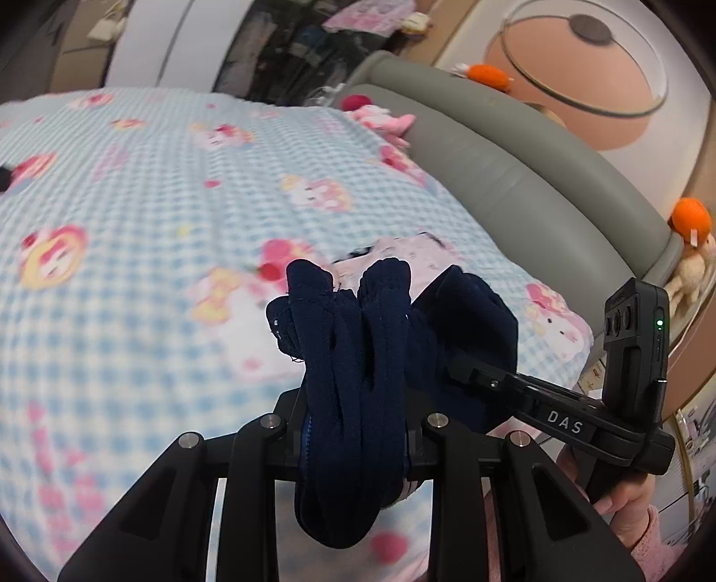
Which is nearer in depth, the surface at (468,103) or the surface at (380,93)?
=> the surface at (468,103)
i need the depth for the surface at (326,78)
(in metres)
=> 1.631 metres
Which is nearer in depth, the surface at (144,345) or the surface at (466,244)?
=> the surface at (144,345)
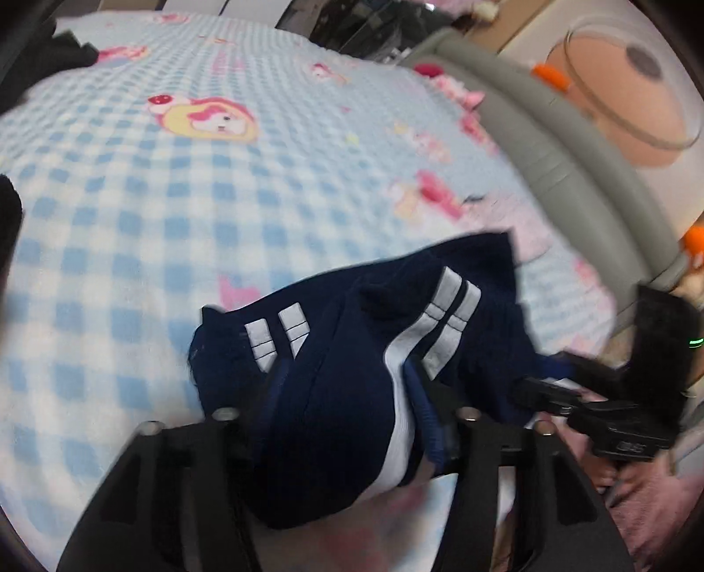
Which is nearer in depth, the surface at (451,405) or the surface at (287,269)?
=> the surface at (451,405)
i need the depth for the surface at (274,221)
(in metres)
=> 0.227 metres
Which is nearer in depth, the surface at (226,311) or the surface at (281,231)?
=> the surface at (226,311)
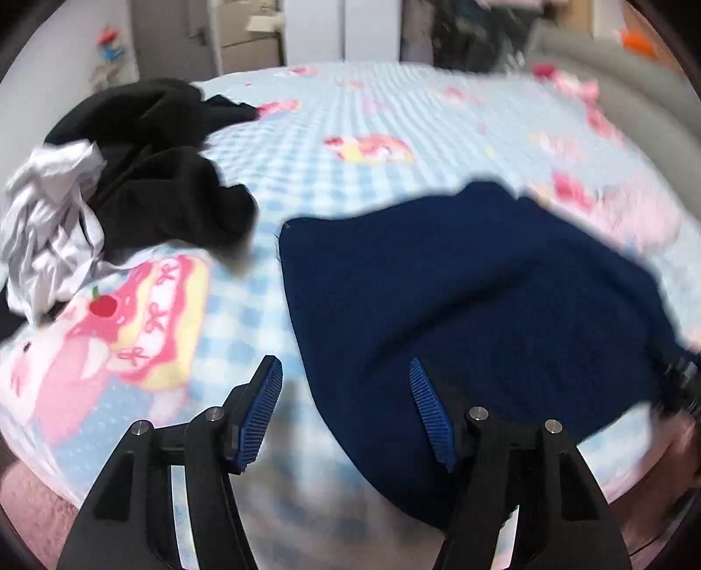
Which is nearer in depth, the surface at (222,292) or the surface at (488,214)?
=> the surface at (222,292)
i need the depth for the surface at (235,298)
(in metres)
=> 0.162 metres
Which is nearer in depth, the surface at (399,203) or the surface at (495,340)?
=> the surface at (495,340)
